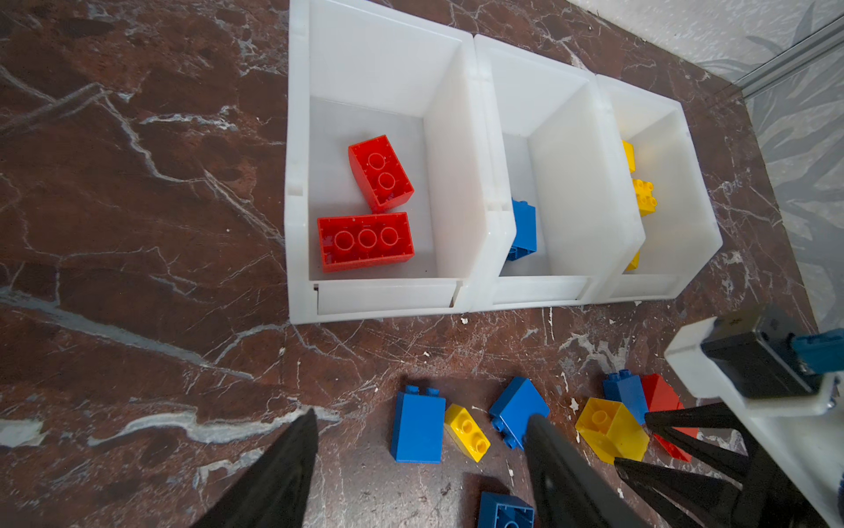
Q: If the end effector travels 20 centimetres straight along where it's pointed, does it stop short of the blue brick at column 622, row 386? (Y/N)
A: N
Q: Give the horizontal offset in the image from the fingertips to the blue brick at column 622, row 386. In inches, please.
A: 7.3 inches right
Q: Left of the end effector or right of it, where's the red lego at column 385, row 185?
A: left
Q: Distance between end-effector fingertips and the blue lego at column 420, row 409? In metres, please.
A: 0.113 metres
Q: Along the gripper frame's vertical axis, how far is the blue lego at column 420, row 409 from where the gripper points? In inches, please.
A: 3.4 inches down
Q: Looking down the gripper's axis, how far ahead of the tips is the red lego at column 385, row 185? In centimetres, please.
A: 16.8 centimetres
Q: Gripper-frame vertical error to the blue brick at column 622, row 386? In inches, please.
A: 5.1 inches down
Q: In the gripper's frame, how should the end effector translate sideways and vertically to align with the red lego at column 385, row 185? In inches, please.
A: 1.0 inches left, then 1.3 inches up
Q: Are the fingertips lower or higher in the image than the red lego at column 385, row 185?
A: lower
